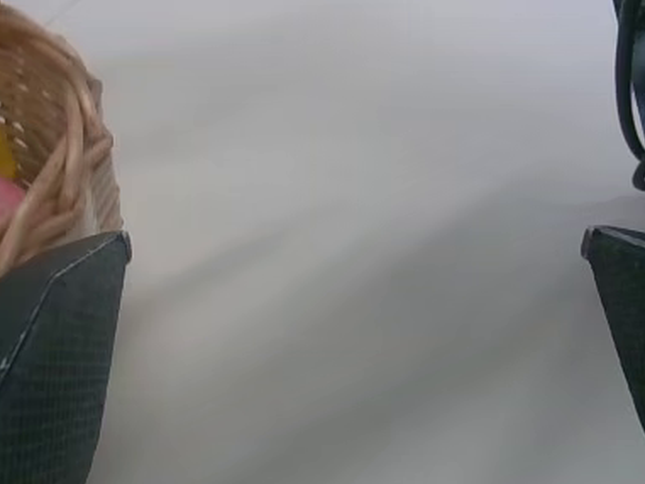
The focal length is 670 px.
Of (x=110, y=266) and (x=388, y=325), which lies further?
(x=388, y=325)

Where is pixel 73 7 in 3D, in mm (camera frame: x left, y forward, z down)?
(174, 448, -164)

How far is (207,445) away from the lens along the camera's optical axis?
0.235 meters

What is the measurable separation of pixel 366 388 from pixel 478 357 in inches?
1.95

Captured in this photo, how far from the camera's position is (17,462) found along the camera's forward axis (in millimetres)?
62

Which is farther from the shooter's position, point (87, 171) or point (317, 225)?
point (317, 225)

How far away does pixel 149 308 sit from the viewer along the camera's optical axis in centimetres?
27.5

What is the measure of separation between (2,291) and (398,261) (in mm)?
245

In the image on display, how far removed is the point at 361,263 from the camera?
30.5 cm

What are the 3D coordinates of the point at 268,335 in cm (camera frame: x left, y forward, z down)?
(2.2, 27.2, 3.8)

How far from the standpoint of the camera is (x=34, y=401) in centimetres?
6.6

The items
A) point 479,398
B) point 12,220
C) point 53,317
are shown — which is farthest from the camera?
point 479,398

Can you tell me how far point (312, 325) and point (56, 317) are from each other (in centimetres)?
20.8

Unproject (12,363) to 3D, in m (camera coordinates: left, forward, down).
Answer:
(0.030, 0.063, 0.012)

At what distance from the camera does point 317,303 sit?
287 millimetres

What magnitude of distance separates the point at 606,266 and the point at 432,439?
0.544 ft

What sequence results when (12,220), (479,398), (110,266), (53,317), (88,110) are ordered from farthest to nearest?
1. (479,398)
2. (88,110)
3. (12,220)
4. (110,266)
5. (53,317)

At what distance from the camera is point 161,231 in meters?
0.306

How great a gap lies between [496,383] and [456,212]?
0.321ft

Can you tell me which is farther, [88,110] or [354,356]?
[354,356]

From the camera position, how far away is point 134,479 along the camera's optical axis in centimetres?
22.4

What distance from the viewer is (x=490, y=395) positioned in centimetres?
26.4

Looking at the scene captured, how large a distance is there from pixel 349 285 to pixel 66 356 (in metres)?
0.224
